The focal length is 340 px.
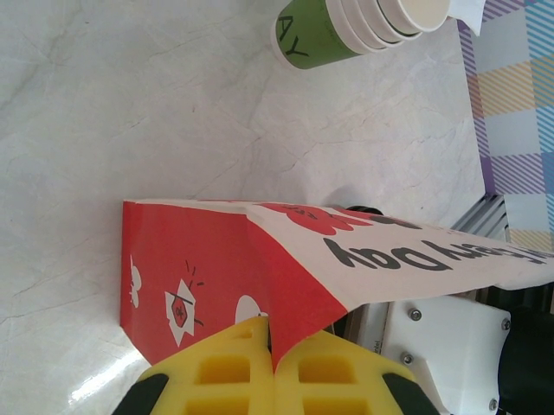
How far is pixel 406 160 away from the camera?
0.518 m

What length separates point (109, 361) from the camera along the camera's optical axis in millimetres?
283

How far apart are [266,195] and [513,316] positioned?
24.5 cm

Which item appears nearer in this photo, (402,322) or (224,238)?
(224,238)

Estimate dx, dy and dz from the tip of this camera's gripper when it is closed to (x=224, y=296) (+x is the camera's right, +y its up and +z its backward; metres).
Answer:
(-0.019, 0.002, -0.035)

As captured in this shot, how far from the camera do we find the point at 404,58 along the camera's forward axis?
0.505 meters

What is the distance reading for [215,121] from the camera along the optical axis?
0.330 metres

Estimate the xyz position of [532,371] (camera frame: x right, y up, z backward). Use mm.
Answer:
(120, -75, -155)

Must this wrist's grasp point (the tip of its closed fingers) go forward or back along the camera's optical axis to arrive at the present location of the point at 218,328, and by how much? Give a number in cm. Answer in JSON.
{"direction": "forward", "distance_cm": 4.0}

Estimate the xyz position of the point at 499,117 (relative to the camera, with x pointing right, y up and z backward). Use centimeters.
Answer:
(45.6, 18.3, -67.4)

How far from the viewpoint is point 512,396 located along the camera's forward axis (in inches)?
6.35

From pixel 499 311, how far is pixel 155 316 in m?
0.188

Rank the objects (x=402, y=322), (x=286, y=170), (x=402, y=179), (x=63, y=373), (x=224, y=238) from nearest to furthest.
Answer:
(x=224, y=238)
(x=402, y=322)
(x=63, y=373)
(x=286, y=170)
(x=402, y=179)

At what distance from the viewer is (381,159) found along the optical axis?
48.2cm

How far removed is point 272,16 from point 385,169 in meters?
0.254

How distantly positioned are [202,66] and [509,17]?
1.949 feet

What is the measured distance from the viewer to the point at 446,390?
0.153m

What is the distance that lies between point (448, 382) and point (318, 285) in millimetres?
127

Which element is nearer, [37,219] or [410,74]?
[37,219]

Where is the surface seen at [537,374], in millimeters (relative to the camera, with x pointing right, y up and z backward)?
(121, -76, -153)

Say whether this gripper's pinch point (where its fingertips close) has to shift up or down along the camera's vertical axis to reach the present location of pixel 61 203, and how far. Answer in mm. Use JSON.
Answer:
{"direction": "up", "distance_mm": 39}

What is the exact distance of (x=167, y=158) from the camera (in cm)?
30.5

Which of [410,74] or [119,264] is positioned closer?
[119,264]

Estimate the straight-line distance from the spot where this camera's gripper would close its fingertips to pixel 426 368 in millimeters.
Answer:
94

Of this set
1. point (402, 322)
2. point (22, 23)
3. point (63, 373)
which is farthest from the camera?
point (63, 373)

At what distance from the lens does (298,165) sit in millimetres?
393

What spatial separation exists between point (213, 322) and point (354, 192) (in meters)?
0.348
